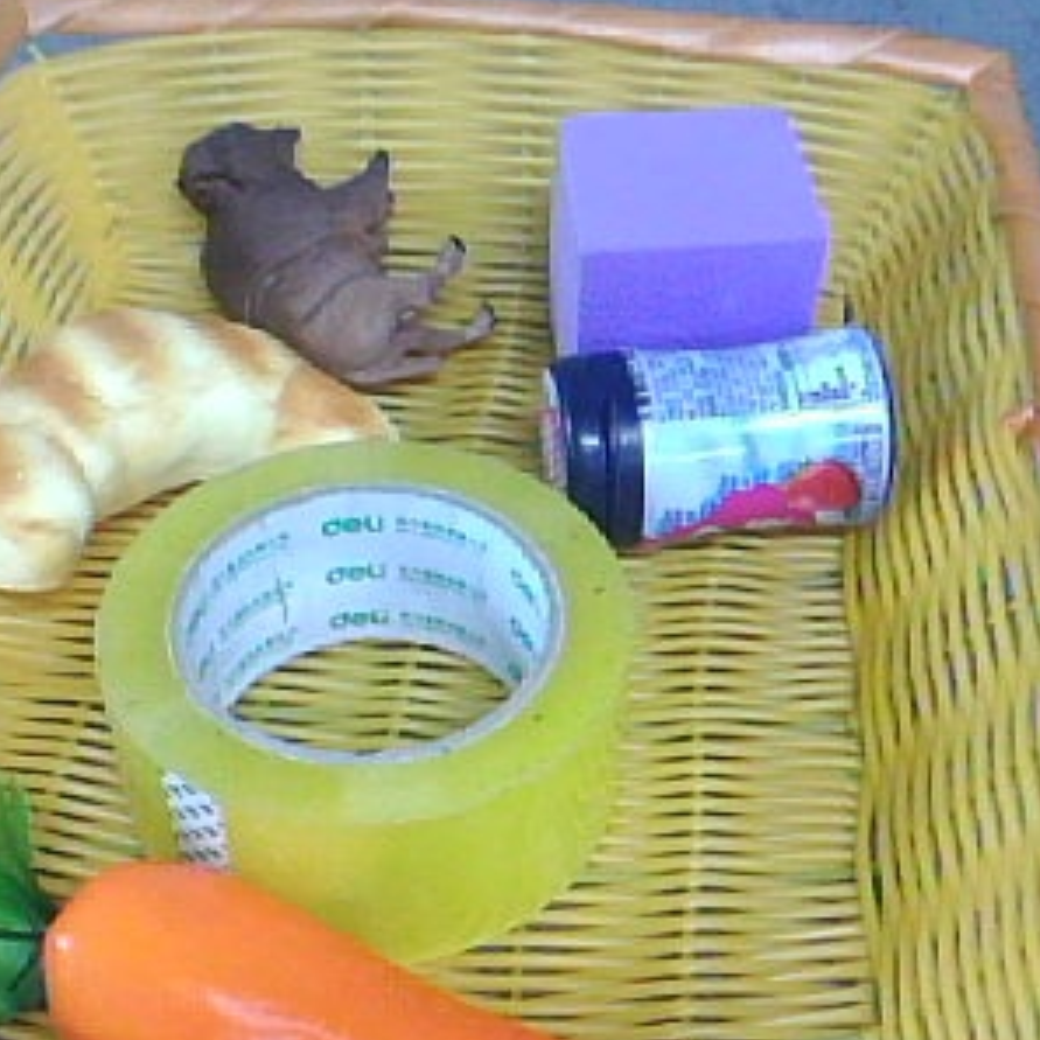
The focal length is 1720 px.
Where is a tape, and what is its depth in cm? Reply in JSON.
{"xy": [421, 845], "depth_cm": 32.3}
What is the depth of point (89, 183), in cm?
46.9
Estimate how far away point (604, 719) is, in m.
0.334
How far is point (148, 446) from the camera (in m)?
0.405
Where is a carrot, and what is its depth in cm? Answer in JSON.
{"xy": [197, 985], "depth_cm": 30.8}
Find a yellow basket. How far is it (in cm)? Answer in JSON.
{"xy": [891, 852], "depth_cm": 35.6}
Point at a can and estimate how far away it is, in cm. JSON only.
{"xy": [681, 442], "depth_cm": 39.7}
